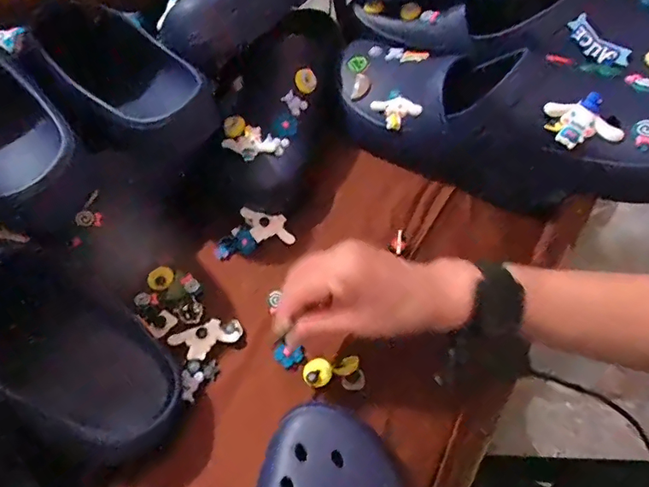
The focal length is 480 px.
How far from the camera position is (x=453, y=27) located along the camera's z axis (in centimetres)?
51.2

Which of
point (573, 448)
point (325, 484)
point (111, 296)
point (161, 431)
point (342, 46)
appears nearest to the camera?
point (325, 484)

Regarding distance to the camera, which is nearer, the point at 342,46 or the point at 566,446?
the point at 342,46

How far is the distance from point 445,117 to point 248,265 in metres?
0.24

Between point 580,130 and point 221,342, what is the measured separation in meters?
0.34

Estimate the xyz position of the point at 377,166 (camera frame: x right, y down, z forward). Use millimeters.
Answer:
(58, -84, 528)

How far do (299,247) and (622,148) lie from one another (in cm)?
28.9

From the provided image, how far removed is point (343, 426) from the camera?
1.147 ft

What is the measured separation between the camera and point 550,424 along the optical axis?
881 mm

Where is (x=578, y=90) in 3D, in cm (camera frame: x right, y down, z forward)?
(20.7, -12.5, 39.5)

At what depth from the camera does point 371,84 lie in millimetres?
521

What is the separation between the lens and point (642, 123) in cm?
36.2

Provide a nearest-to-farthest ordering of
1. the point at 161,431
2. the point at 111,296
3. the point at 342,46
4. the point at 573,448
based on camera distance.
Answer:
the point at 161,431 → the point at 111,296 → the point at 342,46 → the point at 573,448

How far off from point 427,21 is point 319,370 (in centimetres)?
39.2

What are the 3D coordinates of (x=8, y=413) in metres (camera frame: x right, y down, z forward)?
(-0.234, 0.126, 0.358)

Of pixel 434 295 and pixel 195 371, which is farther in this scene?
pixel 195 371

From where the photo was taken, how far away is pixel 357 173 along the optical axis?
52.2cm

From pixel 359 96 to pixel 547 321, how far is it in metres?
0.30

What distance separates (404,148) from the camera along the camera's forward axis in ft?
1.66

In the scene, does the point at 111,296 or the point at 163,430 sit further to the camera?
the point at 111,296

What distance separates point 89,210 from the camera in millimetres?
429

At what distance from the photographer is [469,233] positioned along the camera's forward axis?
49.7cm

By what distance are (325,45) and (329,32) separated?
21 millimetres
